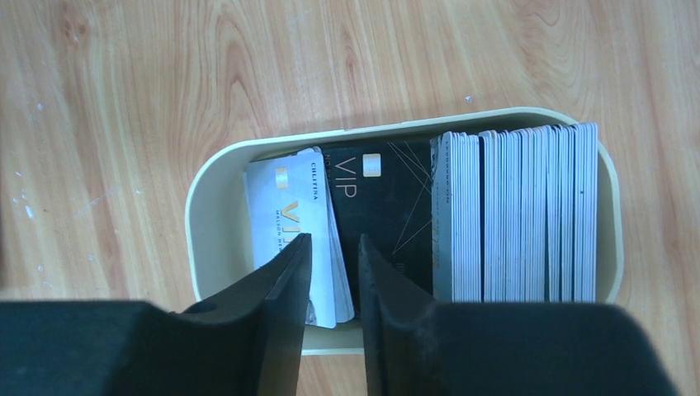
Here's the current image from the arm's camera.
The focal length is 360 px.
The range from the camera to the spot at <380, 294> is 8 centimeters.
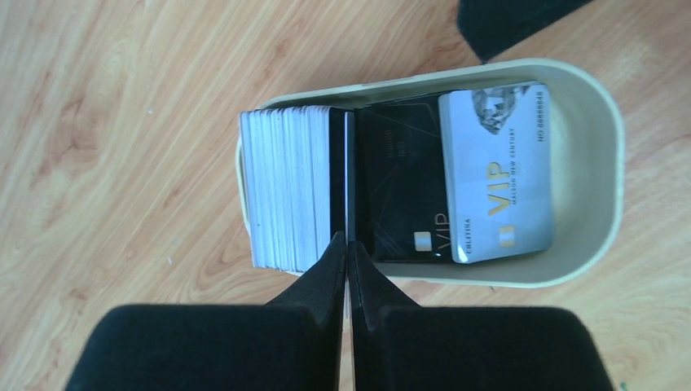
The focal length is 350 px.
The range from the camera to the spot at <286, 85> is 23 centimeters.
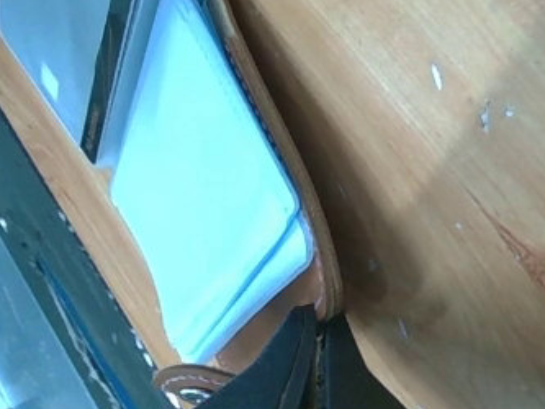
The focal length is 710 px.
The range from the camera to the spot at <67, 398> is 47 centimeters.
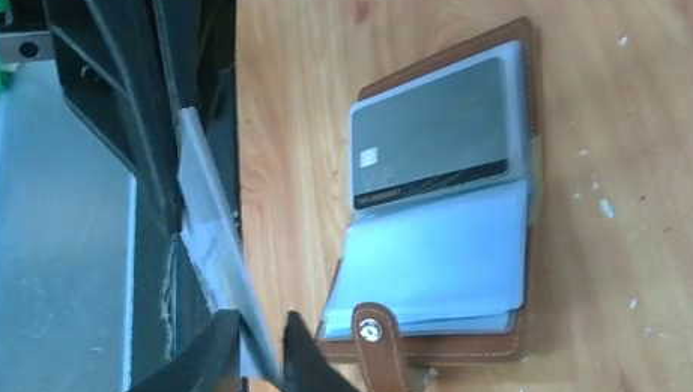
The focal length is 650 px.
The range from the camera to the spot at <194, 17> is 17 centimeters.
